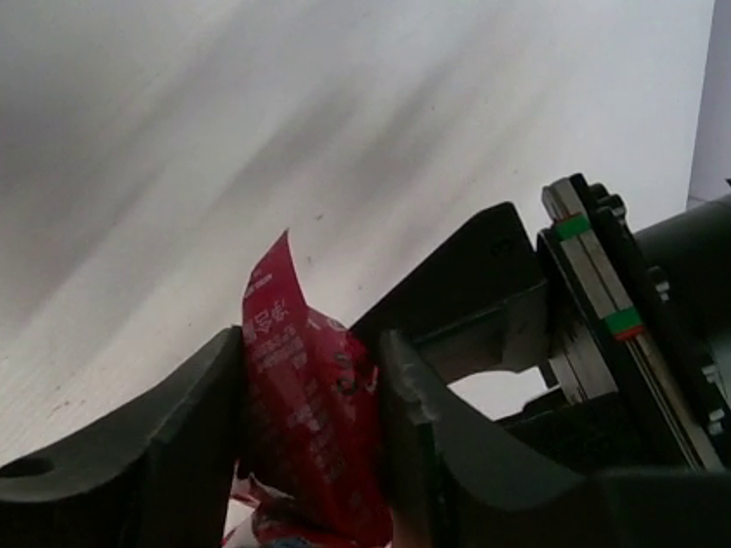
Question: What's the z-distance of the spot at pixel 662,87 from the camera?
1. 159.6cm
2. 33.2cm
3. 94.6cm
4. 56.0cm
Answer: 4

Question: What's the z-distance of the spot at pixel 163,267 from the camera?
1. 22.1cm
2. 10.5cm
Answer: 1

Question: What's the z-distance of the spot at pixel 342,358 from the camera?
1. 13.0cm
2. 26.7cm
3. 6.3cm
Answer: 1

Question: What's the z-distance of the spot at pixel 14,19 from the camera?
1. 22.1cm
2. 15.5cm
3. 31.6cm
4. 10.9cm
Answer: 2

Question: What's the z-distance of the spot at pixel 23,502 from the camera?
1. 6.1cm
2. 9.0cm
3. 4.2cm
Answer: 3

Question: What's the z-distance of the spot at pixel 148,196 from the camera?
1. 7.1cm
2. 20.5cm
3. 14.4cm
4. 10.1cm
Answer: 2

